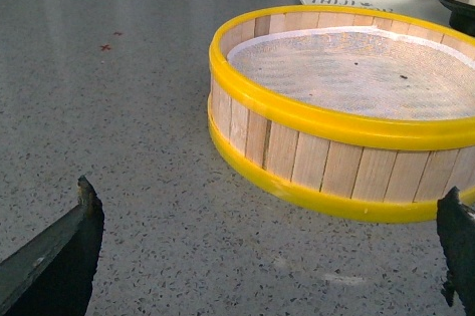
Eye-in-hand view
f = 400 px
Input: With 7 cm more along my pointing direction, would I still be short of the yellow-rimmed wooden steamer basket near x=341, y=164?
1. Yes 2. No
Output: 1
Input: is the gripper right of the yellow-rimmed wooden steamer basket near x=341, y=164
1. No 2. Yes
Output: 1
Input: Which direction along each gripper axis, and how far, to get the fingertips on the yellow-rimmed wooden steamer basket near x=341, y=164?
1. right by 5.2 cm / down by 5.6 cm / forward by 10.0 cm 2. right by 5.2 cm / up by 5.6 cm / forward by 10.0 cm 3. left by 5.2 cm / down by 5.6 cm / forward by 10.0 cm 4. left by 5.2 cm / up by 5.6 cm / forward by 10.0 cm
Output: 1
